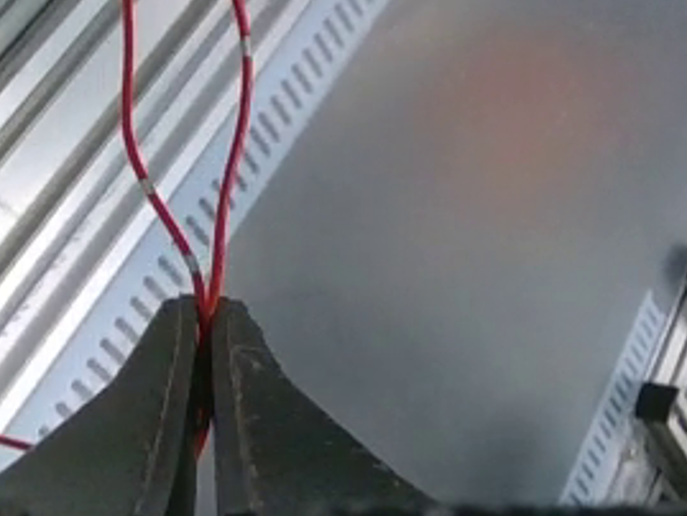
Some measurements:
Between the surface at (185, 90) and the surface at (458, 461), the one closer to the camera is the surface at (185, 90).
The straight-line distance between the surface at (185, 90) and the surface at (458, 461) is 299mm.
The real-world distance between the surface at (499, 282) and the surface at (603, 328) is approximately 140mm.
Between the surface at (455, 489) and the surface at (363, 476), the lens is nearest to the surface at (363, 476).
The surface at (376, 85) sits 528mm from the camera.
